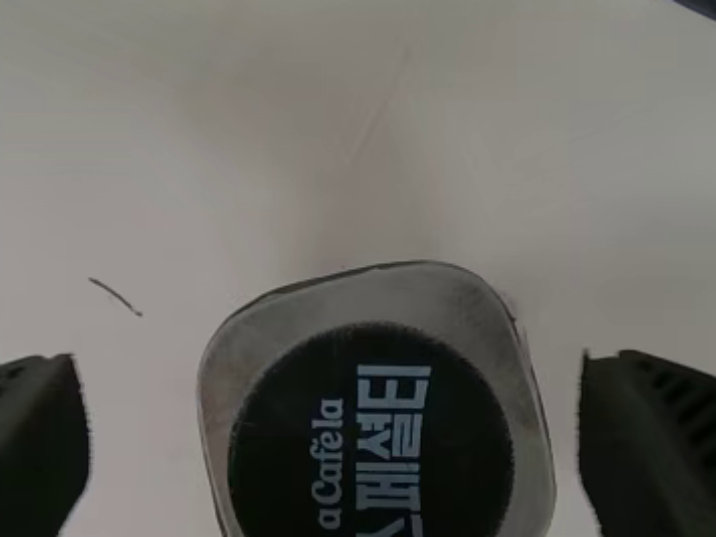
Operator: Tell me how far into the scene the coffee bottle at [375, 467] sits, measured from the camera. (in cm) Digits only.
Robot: 10.3
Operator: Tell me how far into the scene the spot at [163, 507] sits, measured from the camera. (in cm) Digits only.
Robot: 26.4
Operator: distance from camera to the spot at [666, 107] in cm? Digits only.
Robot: 27.7
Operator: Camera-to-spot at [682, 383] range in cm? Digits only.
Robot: 10.2
